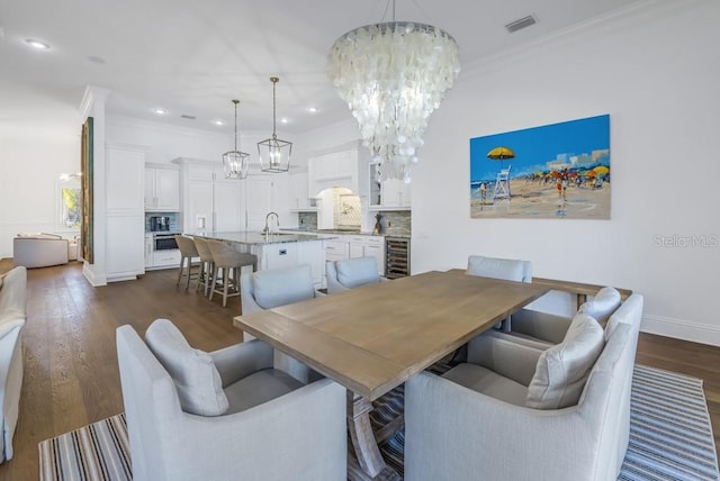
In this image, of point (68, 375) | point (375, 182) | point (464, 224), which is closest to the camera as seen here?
point (68, 375)

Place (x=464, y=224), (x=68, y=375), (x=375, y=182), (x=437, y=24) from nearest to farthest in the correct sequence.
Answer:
(x=68, y=375)
(x=437, y=24)
(x=464, y=224)
(x=375, y=182)

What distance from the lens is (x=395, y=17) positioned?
337cm

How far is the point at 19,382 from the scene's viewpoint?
212 centimetres

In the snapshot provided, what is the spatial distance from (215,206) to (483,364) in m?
6.92

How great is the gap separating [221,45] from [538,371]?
4321 millimetres

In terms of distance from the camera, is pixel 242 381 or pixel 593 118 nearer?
pixel 242 381

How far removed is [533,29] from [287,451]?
168 inches

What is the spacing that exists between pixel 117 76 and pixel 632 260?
6.60 metres

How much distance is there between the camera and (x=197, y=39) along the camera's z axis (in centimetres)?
372

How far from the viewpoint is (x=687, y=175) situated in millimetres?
3061

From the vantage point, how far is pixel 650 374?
2.53 meters

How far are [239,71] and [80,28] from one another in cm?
161

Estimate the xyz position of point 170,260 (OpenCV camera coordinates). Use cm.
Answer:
(-398, 41, 722)

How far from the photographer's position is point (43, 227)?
9.13m

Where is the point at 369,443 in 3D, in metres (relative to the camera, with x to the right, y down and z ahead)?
(0.04, 0.89, 1.50)

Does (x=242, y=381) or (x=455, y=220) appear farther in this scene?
(x=455, y=220)

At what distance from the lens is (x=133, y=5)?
3129 millimetres

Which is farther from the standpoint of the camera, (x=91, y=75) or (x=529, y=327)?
(x=91, y=75)

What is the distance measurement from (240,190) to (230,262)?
377 cm

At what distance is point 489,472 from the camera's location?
44.3 inches

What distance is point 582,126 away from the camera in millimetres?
3555

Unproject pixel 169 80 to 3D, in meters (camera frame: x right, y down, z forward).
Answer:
(-2.67, -2.24, 4.81)
